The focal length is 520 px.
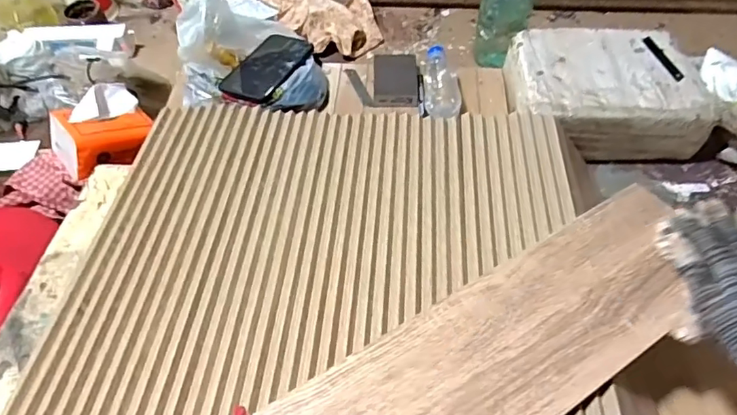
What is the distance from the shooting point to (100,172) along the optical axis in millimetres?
682

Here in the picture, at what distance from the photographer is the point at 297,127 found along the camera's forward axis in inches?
26.43

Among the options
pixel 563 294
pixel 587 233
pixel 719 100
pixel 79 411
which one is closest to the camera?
pixel 79 411

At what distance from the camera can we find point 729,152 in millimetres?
805

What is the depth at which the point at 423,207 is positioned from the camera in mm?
583

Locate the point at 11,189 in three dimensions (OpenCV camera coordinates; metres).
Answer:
(-0.478, -0.024, 0.699)

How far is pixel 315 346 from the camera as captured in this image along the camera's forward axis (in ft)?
1.544

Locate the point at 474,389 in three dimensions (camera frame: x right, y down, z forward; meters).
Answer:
(0.087, 0.149, 0.428)

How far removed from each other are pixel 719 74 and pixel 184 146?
0.748 m

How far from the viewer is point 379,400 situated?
16.51 inches

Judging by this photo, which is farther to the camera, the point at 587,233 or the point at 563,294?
the point at 587,233

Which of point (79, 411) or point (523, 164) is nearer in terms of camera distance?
point (79, 411)

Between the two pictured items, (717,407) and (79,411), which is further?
(717,407)

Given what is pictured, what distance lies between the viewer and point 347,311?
495mm

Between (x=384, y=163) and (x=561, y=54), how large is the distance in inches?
14.37

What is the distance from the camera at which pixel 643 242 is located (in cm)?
52.8

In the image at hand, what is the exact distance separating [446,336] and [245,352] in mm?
180

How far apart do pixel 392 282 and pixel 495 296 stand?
0.326 feet

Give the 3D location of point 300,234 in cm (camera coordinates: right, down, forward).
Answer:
(-7.2, 2.9, 55.6)

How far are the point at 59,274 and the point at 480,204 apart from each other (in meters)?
0.475

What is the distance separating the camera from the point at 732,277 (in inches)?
17.76

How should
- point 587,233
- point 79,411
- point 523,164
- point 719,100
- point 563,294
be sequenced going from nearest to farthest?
point 79,411 → point 563,294 → point 587,233 → point 523,164 → point 719,100

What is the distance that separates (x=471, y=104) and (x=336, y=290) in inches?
17.18
